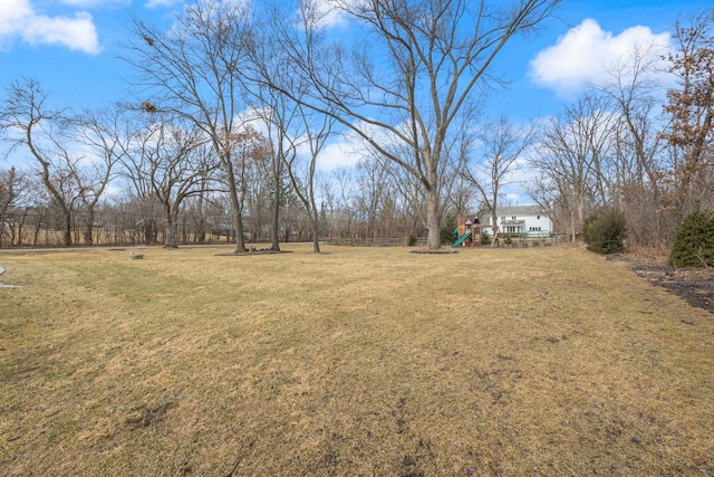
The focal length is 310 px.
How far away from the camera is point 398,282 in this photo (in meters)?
5.91

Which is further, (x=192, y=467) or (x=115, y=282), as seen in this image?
(x=115, y=282)

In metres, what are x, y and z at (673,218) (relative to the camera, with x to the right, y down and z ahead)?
(10.13, -0.64, 9.98)

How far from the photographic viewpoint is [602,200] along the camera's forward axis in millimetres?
25312

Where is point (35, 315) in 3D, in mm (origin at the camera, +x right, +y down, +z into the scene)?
(-4254, 1017, 4121)

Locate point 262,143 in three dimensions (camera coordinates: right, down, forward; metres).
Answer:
(-4.73, -4.75, 15.63)

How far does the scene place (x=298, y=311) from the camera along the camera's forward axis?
426 centimetres

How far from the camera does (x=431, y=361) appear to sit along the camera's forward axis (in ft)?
8.95

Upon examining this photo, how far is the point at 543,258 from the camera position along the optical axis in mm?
9008

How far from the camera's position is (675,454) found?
5.33 feet

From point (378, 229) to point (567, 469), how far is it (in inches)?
1120

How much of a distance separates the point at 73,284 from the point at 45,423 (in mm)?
5220

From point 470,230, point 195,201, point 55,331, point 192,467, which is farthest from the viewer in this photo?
point 195,201

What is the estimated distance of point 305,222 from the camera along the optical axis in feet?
125

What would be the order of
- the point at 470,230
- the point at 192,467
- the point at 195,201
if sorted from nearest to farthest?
the point at 192,467
the point at 470,230
the point at 195,201

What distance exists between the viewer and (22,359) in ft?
9.71

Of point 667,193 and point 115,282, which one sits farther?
point 667,193

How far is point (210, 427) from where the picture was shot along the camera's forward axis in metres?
1.97

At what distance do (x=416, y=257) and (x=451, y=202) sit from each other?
2450 cm

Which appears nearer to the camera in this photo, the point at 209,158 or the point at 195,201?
the point at 209,158

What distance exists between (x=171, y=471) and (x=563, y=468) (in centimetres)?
201

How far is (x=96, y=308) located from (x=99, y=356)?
203 centimetres

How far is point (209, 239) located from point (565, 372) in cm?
3534
